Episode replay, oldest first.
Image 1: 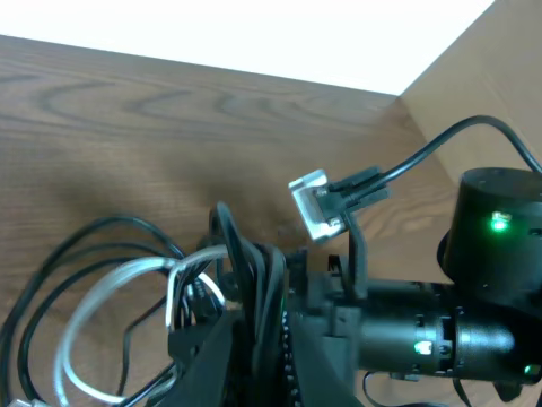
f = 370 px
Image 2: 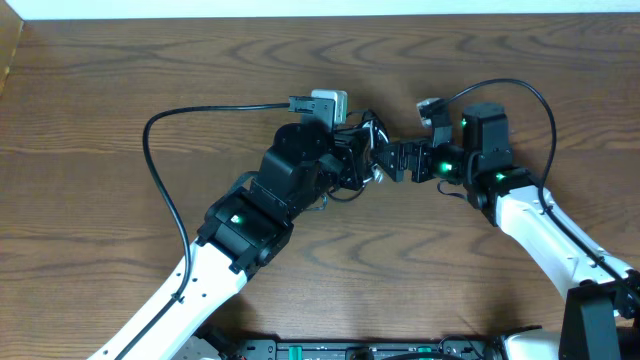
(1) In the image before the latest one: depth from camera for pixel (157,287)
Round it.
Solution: The camera is 38 cm from pixel (157,287).
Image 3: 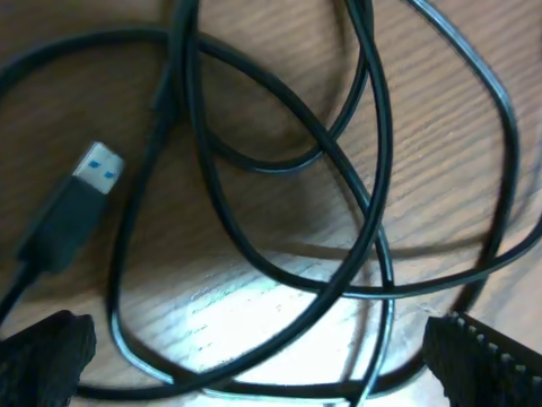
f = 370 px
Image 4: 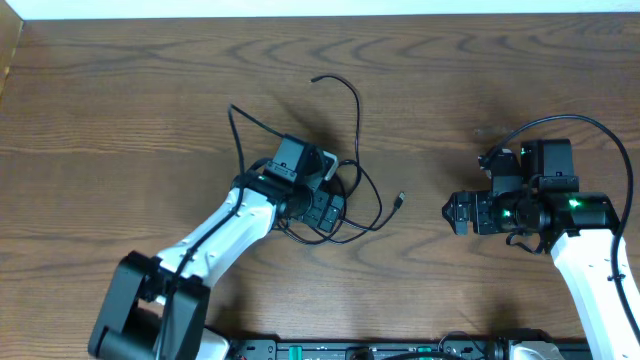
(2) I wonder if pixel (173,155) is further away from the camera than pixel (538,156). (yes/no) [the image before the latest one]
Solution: no
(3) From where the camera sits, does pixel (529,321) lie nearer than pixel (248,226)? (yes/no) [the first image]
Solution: yes
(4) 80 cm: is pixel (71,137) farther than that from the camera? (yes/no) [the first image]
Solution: no
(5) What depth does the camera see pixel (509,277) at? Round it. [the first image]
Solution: Maybe 19 cm.
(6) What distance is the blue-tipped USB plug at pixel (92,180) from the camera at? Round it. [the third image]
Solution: I'd estimate 11 cm.
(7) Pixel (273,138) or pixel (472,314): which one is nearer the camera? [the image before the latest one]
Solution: Pixel (273,138) sits closer.
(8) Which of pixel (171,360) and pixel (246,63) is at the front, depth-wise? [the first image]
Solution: Pixel (171,360) is the nearer one.
